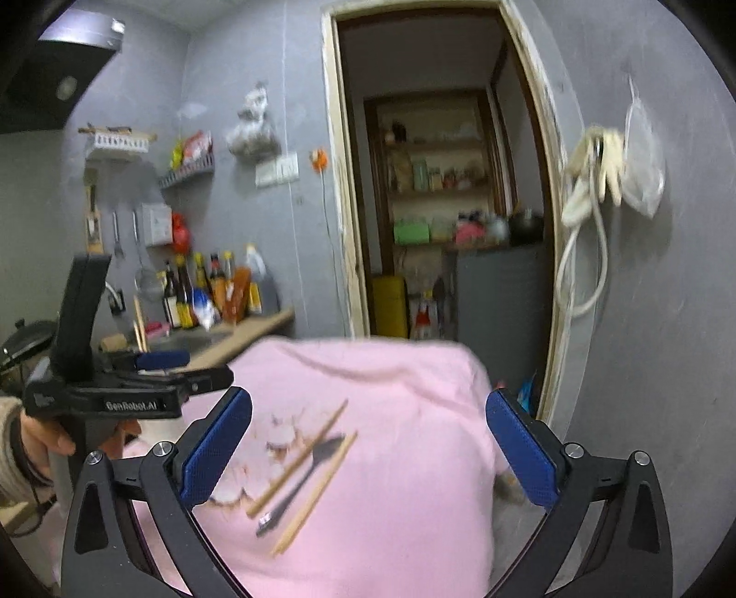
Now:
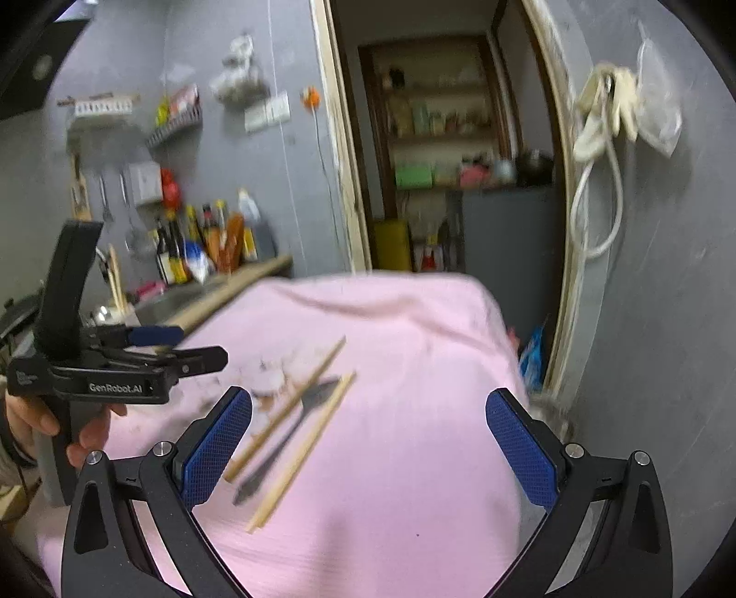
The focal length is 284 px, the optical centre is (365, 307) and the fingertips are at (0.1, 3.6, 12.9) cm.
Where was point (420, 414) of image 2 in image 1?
[411, 466]
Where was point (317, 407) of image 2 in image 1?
[325, 460]
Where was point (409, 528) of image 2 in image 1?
[401, 553]
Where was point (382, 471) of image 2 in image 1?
[380, 511]
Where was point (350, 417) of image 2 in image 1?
[353, 469]
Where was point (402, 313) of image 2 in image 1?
[397, 380]
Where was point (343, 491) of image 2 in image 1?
[348, 527]
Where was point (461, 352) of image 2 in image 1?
[447, 416]
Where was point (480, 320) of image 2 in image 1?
[465, 387]
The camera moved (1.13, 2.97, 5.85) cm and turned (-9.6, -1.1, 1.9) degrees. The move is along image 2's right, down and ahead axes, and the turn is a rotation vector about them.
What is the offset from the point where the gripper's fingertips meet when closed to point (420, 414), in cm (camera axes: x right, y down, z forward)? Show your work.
Same point in image 1: (411, 466)
Lens distortion: too large to triangulate
Estimated depth ~ 23.1 cm
Right of the camera ~ 4.8 cm
Down from the camera ~ 9.3 cm
From the fingertips = (right, down, depth) - fingertips = (4.8, 9.3, 23.1) - (0.1, 3.6, 12.9) = (4.7, 5.7, 10.2) cm
Between the fingers? no
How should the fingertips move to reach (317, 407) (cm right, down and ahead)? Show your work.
Same point in image 1: (325, 460)
Lens distortion: too large to triangulate
Estimated depth ~ 26.5 cm
Right of the camera ~ -4.7 cm
Down from the camera ~ 9.9 cm
From the fingertips = (right, down, depth) - fingertips = (-4.7, 9.9, 26.5) - (0.1, 3.6, 12.9) = (-4.8, 6.3, 13.6) cm
Between the fingers? no
